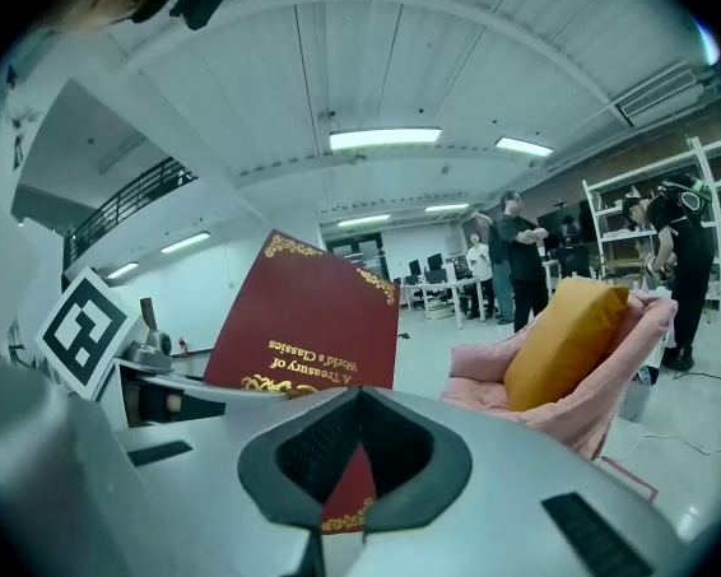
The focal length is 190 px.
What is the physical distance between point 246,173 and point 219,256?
6.282ft

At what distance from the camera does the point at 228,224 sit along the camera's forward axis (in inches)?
132.02

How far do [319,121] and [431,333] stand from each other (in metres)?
3.178

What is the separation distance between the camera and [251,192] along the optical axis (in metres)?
2.664

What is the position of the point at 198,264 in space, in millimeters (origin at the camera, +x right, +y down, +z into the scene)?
(-3328, -526, 3286)

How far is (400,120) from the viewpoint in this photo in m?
1.829

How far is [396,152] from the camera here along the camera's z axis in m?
2.349

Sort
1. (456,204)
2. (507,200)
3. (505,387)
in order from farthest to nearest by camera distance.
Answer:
(456,204) → (507,200) → (505,387)

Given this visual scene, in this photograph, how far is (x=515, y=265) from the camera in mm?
1531

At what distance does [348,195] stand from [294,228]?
1.221 meters

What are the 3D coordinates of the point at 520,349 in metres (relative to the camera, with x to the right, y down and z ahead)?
(0.640, 0.240, 0.616)

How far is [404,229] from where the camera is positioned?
15.997ft

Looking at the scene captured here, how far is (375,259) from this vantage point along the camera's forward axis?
15.914ft

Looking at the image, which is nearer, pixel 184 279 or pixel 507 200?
pixel 507 200

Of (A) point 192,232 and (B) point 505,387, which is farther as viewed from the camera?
(A) point 192,232

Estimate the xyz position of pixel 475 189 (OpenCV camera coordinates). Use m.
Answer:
(2.753, -2.419, 3.959)

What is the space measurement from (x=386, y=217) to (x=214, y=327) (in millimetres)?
4254

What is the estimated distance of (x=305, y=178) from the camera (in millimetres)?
2718

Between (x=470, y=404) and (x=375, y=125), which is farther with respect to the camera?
(x=375, y=125)

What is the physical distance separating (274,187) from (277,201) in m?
0.463

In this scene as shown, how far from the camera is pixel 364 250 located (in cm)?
484.0

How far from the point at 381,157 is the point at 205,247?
3.681m

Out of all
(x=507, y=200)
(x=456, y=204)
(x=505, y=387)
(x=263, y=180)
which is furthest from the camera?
(x=456, y=204)
